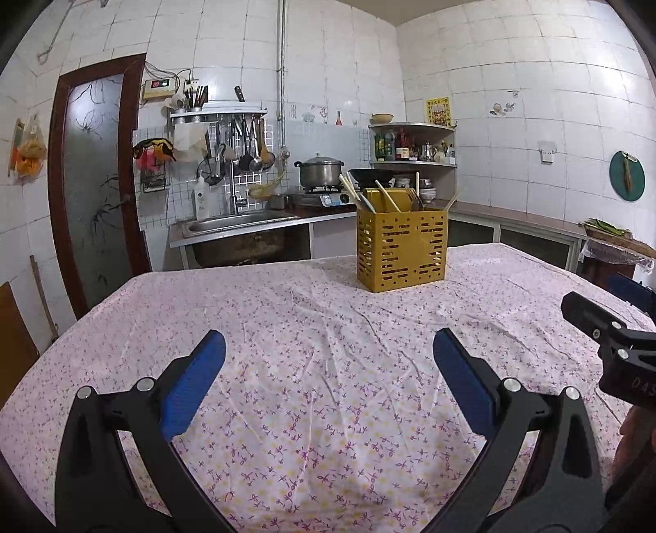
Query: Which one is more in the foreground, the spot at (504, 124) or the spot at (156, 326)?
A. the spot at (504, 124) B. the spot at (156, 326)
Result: B
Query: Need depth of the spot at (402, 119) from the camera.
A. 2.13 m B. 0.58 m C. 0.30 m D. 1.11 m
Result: A
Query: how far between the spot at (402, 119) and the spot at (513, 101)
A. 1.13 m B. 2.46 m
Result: A
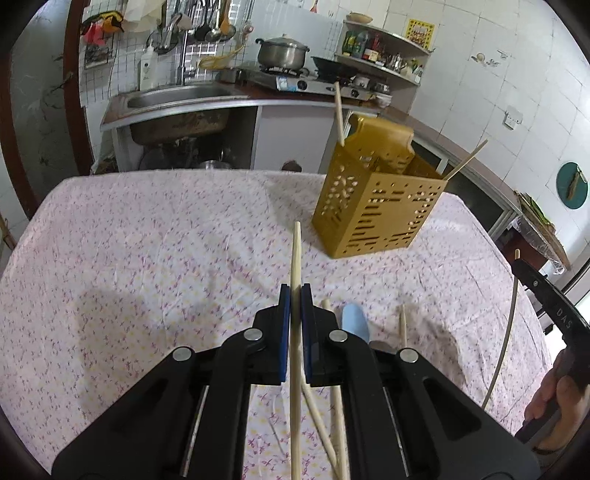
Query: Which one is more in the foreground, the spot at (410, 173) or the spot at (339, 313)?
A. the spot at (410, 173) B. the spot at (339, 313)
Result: B
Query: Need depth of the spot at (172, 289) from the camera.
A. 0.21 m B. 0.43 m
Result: A
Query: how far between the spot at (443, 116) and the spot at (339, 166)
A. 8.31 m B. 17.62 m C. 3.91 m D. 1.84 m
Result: D
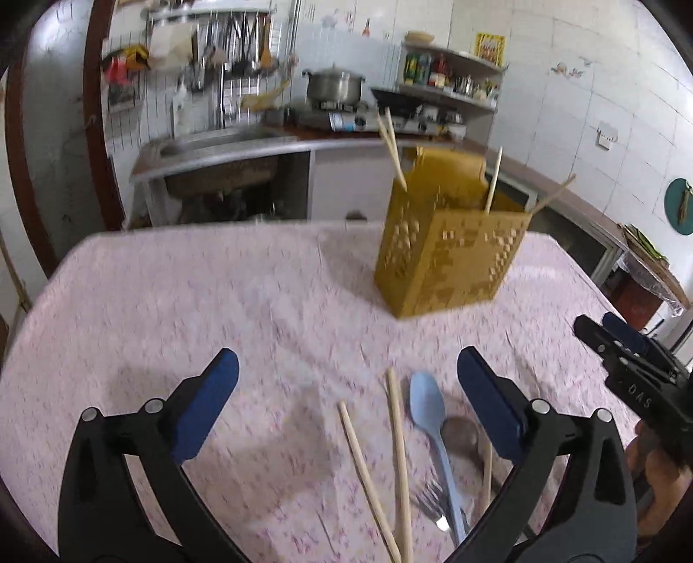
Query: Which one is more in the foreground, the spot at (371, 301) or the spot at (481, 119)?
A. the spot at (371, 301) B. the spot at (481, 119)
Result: A
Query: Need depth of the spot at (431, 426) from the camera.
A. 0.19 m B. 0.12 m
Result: A
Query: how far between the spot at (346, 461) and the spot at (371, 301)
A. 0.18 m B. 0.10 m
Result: A
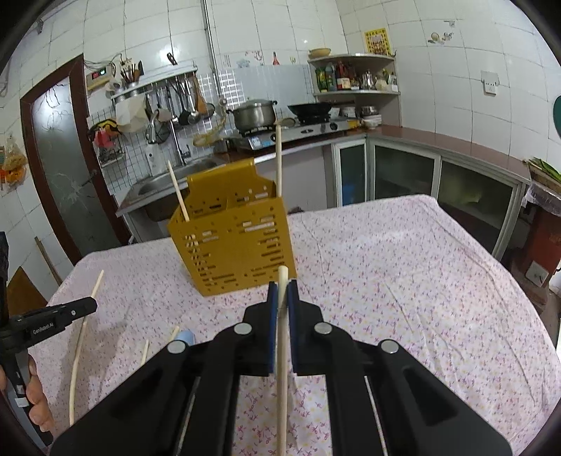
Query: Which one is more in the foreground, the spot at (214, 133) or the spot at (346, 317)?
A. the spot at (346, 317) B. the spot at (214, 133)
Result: A
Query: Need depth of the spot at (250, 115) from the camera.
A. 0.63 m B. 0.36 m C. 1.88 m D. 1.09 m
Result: D
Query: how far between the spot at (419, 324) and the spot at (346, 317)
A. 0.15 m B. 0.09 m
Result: B
